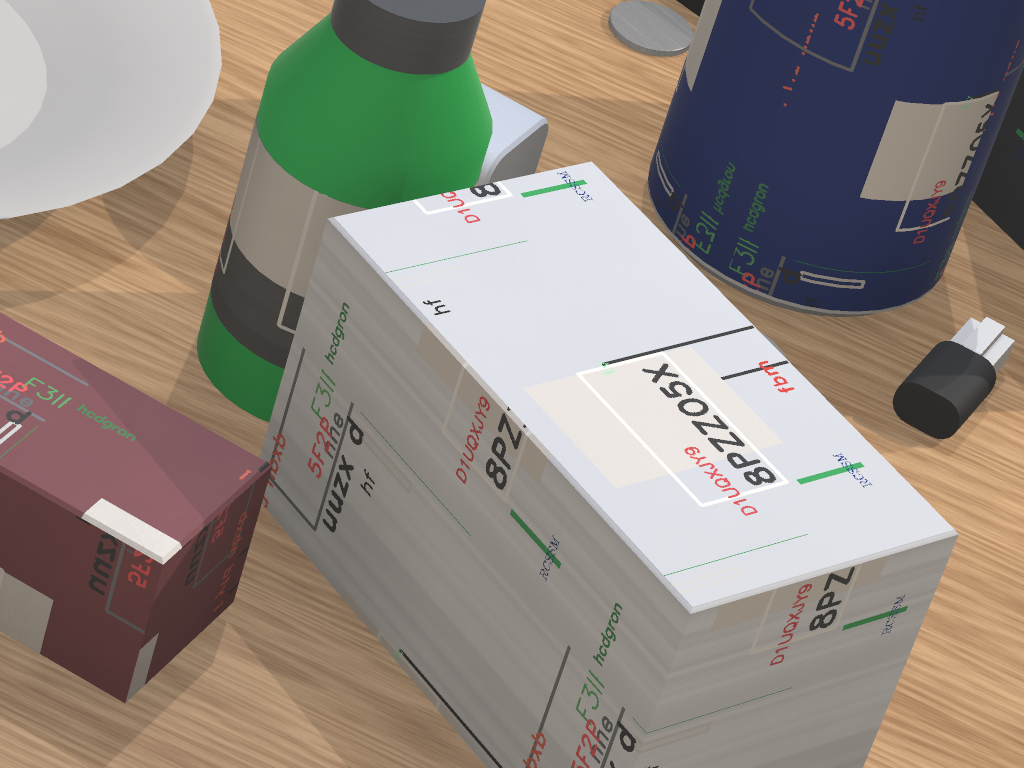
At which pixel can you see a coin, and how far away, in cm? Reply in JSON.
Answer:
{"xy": [650, 28], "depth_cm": 112.0}

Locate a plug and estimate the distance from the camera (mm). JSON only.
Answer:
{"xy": [953, 379], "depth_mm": 1018}

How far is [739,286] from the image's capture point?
3.408 feet

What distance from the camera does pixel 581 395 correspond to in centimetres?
87.2

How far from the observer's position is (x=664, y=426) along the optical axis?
87.1 centimetres

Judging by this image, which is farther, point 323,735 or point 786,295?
point 786,295

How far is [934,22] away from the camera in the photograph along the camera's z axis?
990 millimetres

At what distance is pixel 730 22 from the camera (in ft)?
3.335

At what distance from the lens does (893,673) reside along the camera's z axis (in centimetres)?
88.9

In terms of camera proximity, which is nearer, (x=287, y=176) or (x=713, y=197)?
(x=287, y=176)

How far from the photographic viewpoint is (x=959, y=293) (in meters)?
1.067

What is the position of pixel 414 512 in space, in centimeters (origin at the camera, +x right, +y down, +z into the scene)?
(-1.9, 2.6, 89.4)

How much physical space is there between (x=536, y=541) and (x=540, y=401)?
0.027m

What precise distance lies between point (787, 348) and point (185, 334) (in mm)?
144

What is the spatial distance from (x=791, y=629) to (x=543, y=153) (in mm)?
241

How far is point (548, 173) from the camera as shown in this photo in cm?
92.9

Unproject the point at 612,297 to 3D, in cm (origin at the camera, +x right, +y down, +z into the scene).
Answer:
(2.0, -1.7, 90.0)

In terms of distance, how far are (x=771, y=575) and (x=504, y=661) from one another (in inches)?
2.55

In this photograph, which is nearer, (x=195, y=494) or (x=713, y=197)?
(x=195, y=494)
